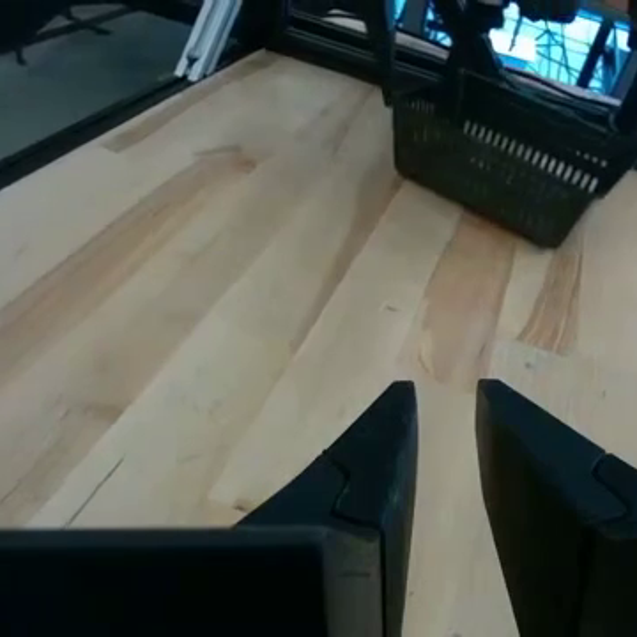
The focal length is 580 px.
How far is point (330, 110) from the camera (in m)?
0.475
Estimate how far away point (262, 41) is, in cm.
53.9
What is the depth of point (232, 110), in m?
0.438
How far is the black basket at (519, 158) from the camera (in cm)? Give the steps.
Real size ≈ 14.4 cm
Opposite edges: (406, 94), (603, 195)
Size in the image = √((603 − 406)² + (195 − 94)²) = 221 px
Depth = focal length × real size ÷ size in the image = 580 × 14.4 ÷ 221 = 37.8 cm
